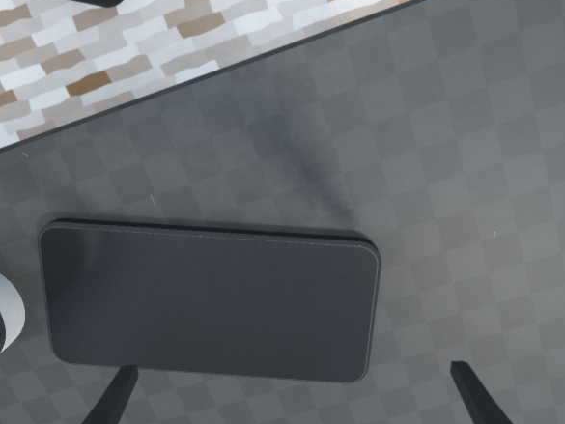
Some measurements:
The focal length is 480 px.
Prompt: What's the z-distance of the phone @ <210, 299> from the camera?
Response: 21.0 cm.

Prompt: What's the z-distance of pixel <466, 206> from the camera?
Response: 19.8 cm.

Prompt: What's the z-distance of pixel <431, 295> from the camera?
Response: 21.2 cm.

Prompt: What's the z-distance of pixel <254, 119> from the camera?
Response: 19.2 cm.

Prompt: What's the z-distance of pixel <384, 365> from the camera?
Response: 22.5 cm.

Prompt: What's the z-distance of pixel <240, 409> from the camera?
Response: 23.7 cm.

